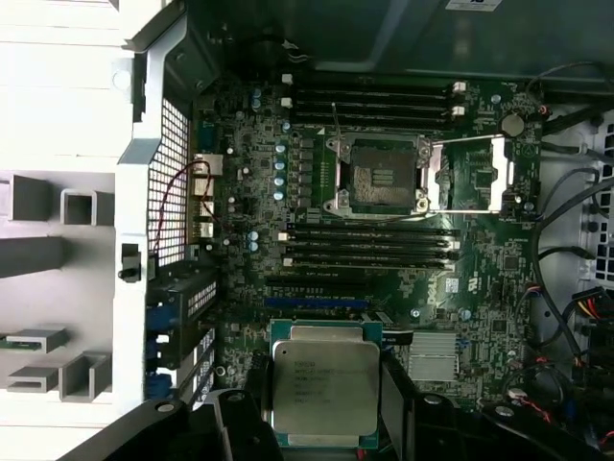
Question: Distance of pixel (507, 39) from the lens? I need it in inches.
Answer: 10.6 inches

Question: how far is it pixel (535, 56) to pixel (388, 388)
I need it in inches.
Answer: 11.4 inches

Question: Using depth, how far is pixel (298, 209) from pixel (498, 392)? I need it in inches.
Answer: 9.8 inches

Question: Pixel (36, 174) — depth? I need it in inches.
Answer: 13.9 inches

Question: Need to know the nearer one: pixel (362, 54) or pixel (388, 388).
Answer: Pixel (388, 388)

